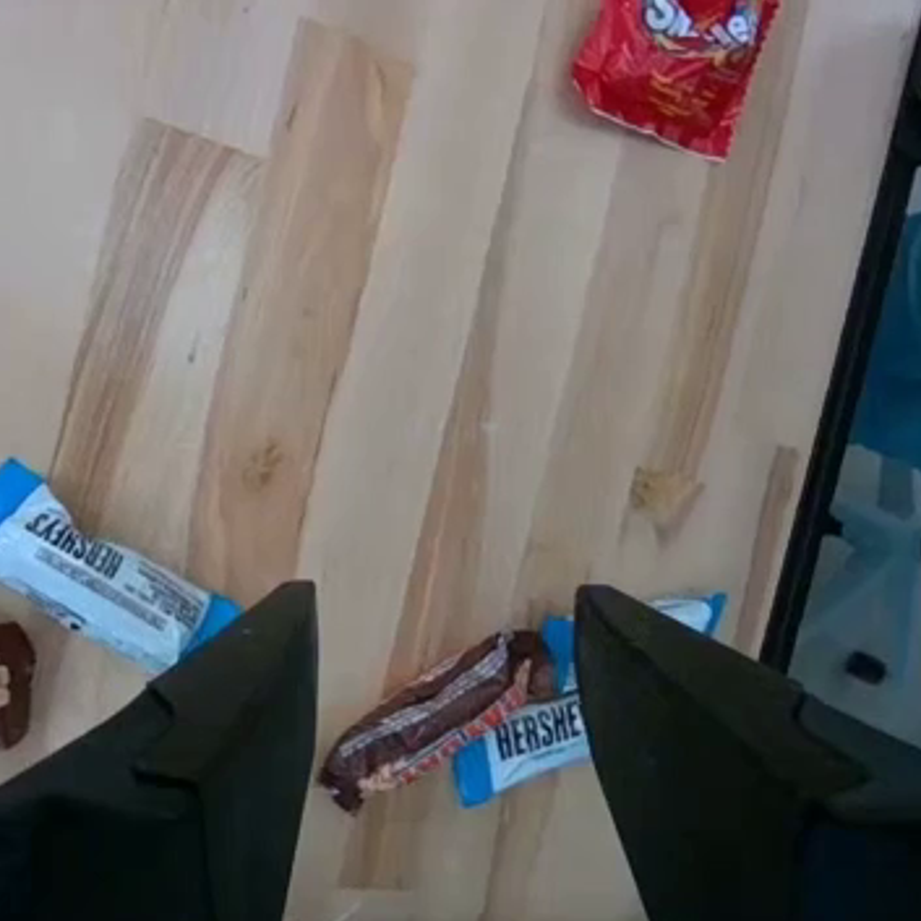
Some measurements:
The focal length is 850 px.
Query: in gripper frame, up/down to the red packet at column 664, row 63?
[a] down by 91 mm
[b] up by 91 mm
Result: b
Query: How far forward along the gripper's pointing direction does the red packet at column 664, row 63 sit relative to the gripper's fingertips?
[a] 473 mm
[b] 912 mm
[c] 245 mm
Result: c
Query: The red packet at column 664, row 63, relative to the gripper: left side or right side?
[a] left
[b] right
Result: b
